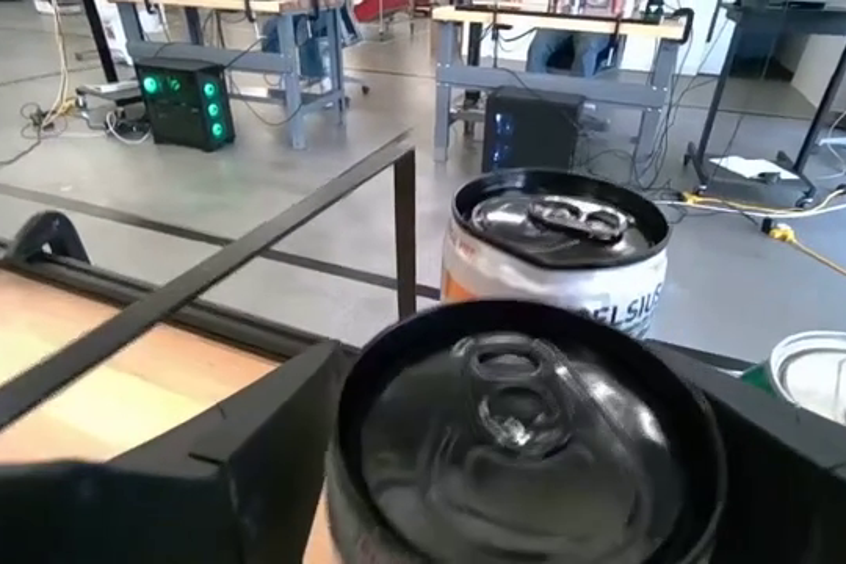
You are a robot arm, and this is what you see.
In gripper coordinates, how is the white-and-orange can offset from the fingertips? Use metres. Leave out the unit. Use signs: + is right and up and forward.

0.015, 0.020, 0.015

